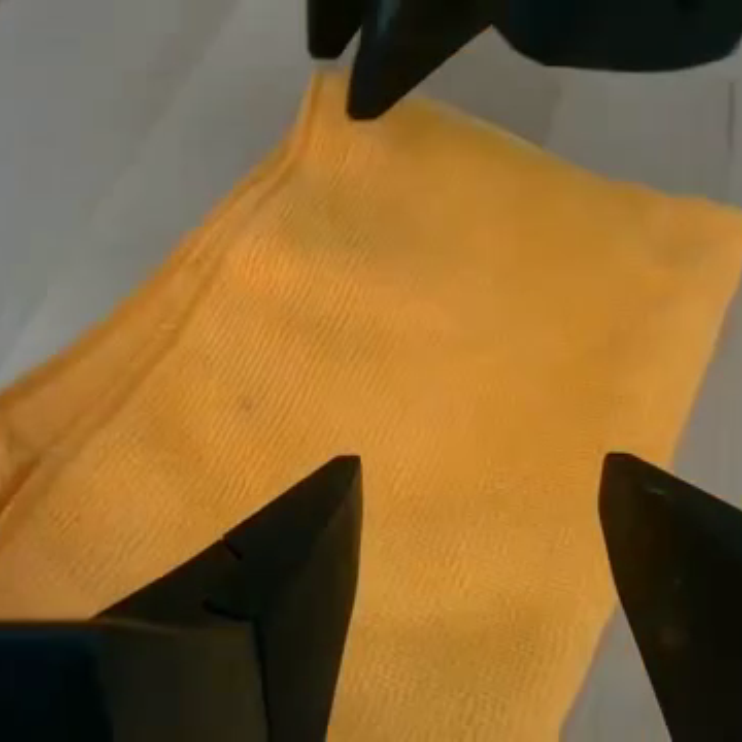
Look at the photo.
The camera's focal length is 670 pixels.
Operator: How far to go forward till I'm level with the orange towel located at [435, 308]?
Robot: 108 mm
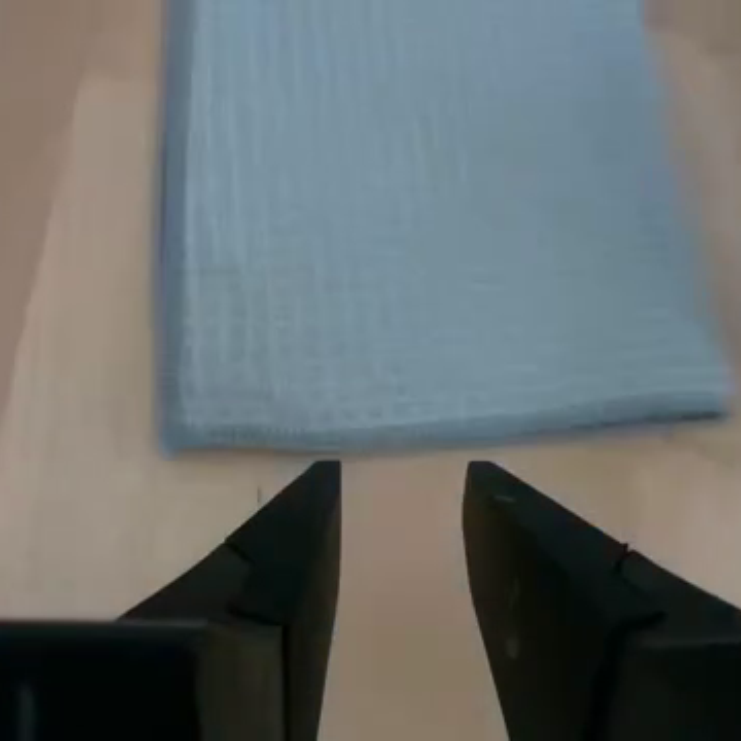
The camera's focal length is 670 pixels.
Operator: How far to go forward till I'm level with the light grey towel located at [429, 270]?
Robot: 116 mm
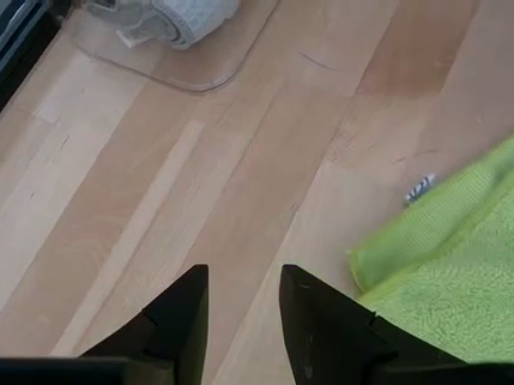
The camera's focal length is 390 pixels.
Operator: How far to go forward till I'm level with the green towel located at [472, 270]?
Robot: 88 mm
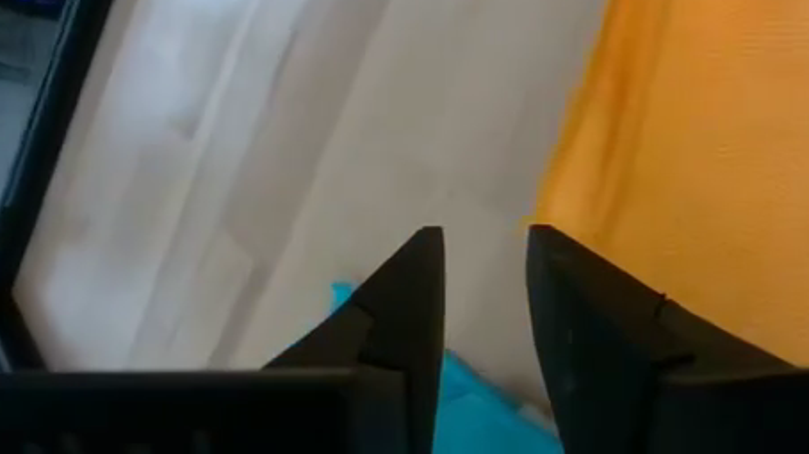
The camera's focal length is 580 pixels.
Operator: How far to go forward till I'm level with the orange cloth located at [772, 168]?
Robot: 45 mm
